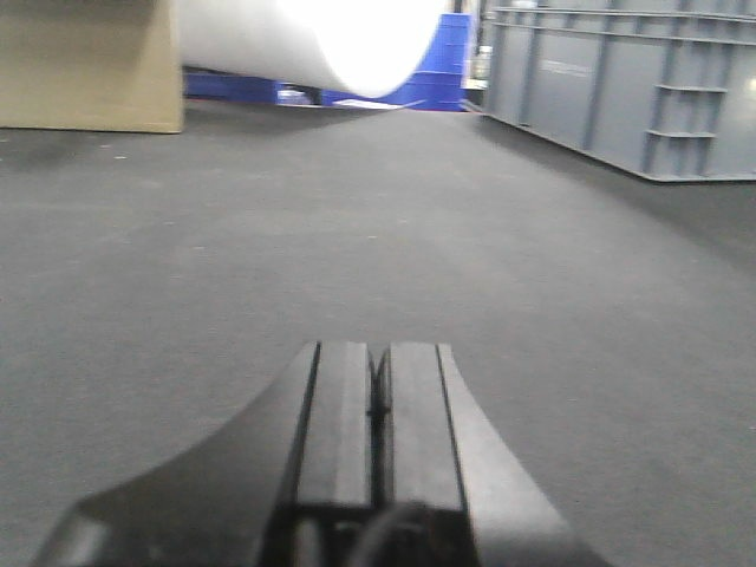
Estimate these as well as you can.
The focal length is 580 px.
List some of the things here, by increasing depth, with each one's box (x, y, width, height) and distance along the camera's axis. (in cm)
- gray plastic crate: [484, 8, 272, 173]; 81.5 cm
- cardboard box: [0, 0, 183, 132]; 90.1 cm
- white cylindrical roll: [177, 0, 270, 97]; 110.6 cm
- blue plastic crate: [184, 72, 97, 32]; 127.0 cm
- blue plastic crate: [418, 13, 52, 60]; 155.6 cm
- blue plastic crate: [321, 71, 142, 40]; 158.6 cm

